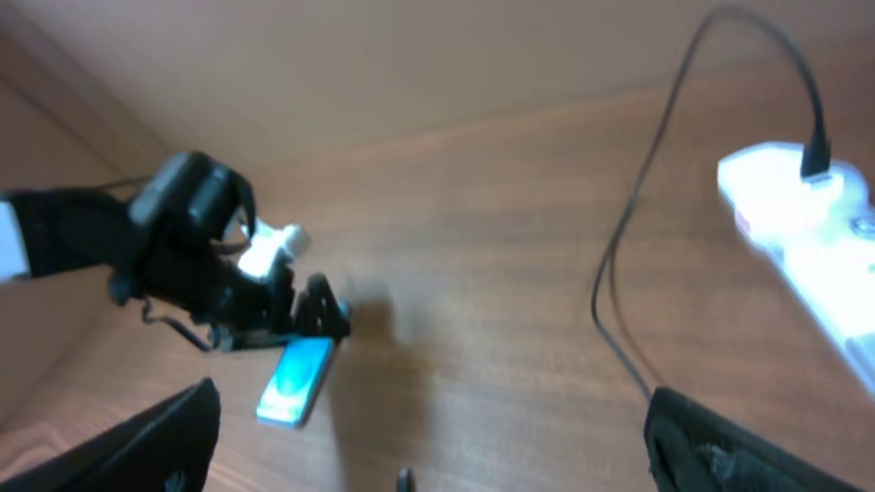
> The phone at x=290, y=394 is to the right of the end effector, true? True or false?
False.
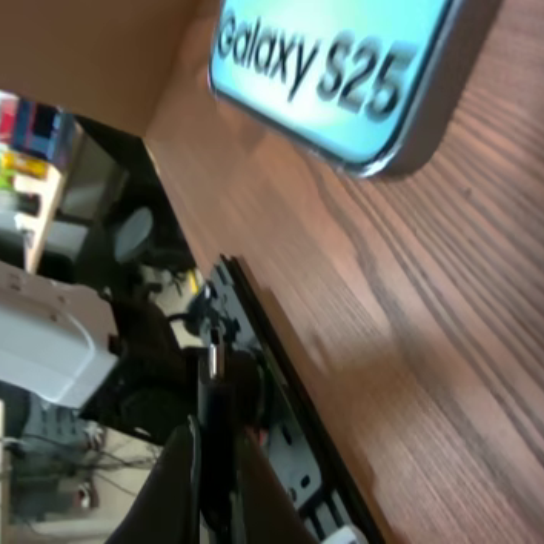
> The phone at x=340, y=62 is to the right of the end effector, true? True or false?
True.
